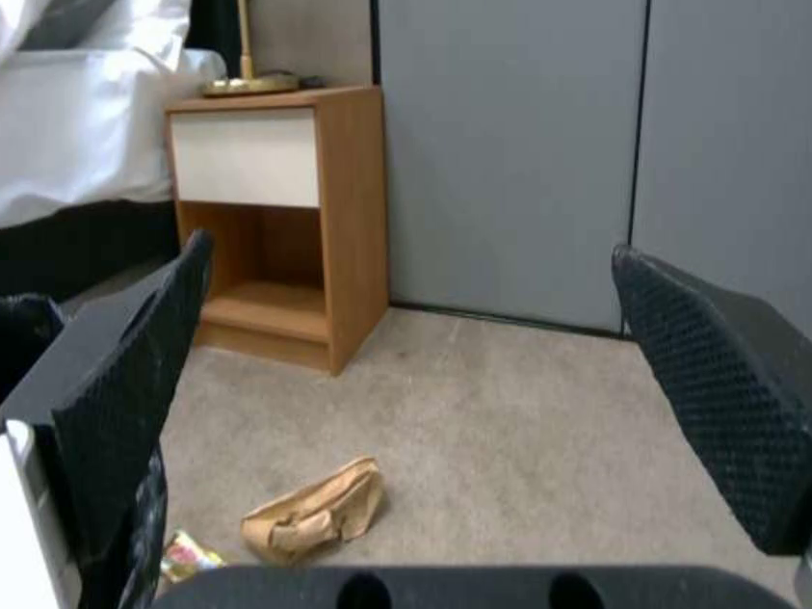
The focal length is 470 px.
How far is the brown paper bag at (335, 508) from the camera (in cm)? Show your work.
Physical size ≈ 18.1 cm
Edges: (253, 549), (383, 485)
Size in the image = √((383 - 253)² + (549 - 485)²) = 145 px
Depth = focal length × physical size / size in the image = 470 × 18.1 / 145 = 58.7 cm
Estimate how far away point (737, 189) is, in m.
0.884
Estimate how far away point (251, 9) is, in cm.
121.1
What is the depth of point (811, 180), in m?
0.830
